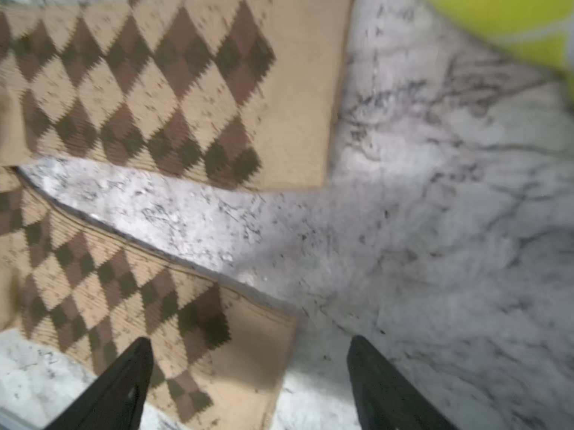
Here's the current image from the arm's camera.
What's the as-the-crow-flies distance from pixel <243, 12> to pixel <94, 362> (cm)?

about 19.3 cm

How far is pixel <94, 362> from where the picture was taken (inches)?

about 5.4 in

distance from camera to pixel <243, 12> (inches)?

about 4.1 in

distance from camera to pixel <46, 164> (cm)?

about 13.0 cm

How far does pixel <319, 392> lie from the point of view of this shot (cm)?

about 11.5 cm

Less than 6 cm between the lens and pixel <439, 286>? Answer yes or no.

no

